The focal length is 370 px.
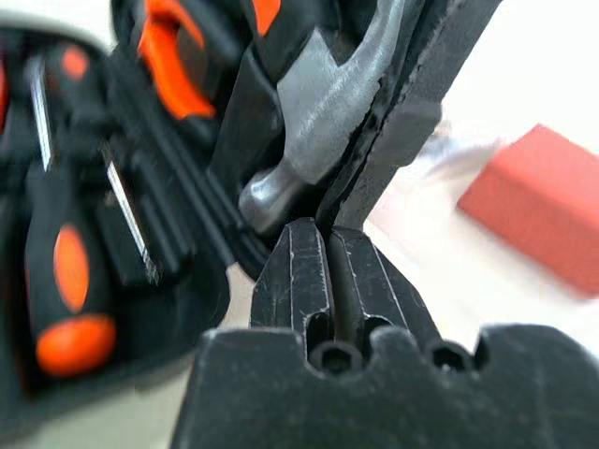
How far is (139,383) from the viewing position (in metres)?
0.118

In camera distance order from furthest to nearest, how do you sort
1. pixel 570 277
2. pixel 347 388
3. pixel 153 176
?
pixel 570 277
pixel 153 176
pixel 347 388

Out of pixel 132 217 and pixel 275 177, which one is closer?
pixel 275 177

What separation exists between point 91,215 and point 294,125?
9.5 cm

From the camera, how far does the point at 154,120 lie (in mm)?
159

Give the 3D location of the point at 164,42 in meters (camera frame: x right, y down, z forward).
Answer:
(-0.057, -0.078, 0.160)

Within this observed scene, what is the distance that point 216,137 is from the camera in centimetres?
14.0

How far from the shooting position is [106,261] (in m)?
0.133

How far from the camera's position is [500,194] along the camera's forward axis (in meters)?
0.255

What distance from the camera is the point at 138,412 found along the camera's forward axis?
0.379 feet

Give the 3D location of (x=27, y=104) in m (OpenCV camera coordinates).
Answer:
(-0.130, -0.057, 0.178)

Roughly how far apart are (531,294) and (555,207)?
60mm

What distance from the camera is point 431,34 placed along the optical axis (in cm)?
7.0

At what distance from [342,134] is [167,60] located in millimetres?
109

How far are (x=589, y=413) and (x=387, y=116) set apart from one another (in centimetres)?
5.9

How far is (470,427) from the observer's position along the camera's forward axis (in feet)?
0.128

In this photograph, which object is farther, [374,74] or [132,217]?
[132,217]

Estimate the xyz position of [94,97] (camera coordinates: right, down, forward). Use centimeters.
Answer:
(-10.1, -6.2, 18.4)

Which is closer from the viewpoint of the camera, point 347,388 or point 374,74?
point 347,388

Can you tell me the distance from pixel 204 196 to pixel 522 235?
0.744 ft

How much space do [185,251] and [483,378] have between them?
0.351 ft

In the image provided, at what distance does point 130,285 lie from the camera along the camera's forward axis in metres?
0.138

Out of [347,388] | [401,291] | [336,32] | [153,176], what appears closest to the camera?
[347,388]
